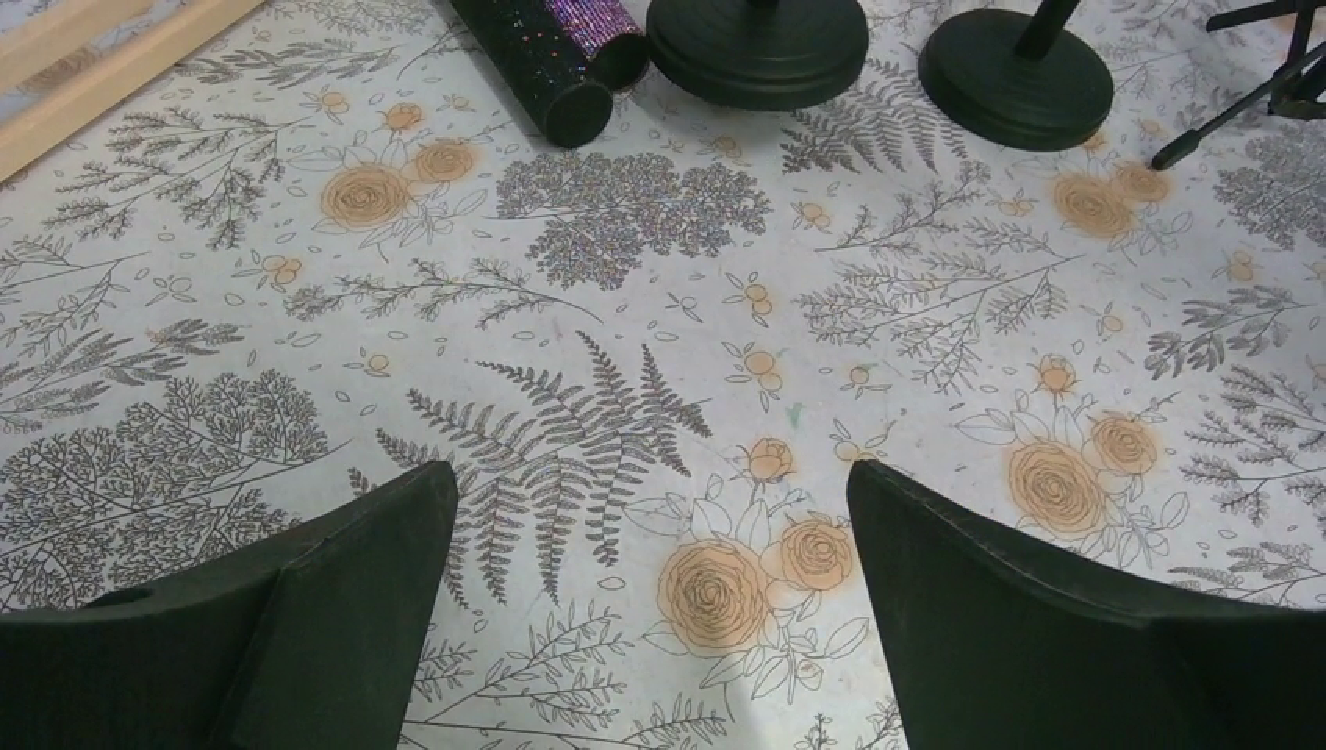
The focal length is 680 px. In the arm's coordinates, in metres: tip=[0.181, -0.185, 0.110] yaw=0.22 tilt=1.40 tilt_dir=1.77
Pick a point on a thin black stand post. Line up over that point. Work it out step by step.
Thin black stand post: at (1015, 77)
Going straight down, the gripper lands at: (629, 579)
Gap right in the image ~ 0.207 m
Gap up in the image ~ 0.275 m
Image right, in the arm's axes = (cos(yaw), sin(yaw)) = (cos(0.22), sin(0.22)) = (0.976, 0.218)
Image up, in the arm's axes = (-sin(yaw), cos(yaw)) = (-0.218, 0.976)
Move = gap right * image right + gap up * image up = 0.207 * (0.976, 0.218) + 0.275 * (-0.218, 0.976) = (0.142, 0.314) m
Goal = tip + move = (0.181, -0.185) + (0.142, 0.314) = (0.323, 0.129) m
Distance to move = sqrt(0.142**2 + 0.314**2) = 0.345 m
Lined up before the move (within 0.02 m)? 0.345 >= 0.02, so no
